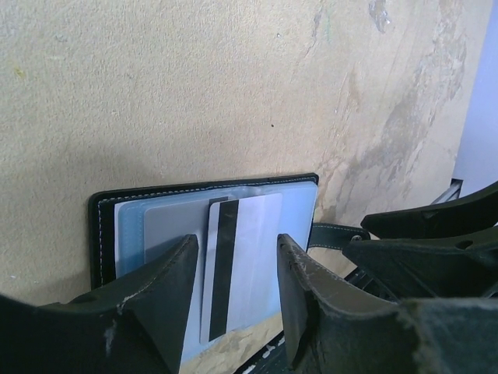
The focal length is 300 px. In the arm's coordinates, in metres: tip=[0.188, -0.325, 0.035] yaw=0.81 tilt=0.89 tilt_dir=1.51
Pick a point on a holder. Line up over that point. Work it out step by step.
Holder: pixel (103, 226)
Where the gripper would land: (216, 230)
Error right in the picture ~ -0.053 m
Error up in the picture ~ 0.017 m
Picture right, in the arm's axes = (cos(yaw), sin(yaw)) = (cos(0.81), sin(0.81)) = (0.689, 0.724)
Picture up, in the arm's axes = (-sin(yaw), cos(yaw)) = (-0.724, 0.689)
Move = error right * picture right + error up * picture up = -0.053 * (0.689, 0.724) + 0.017 * (-0.724, 0.689) = (-0.049, -0.027) m
New position = tip + move = (0.188, -0.325) + (-0.049, -0.027) = (0.139, -0.352) m
Distance to move = sqrt((-0.049)**2 + (-0.027)**2) = 0.056 m
Lined up before moving (within 0.02 m)? 0.056 >= 0.02, so no
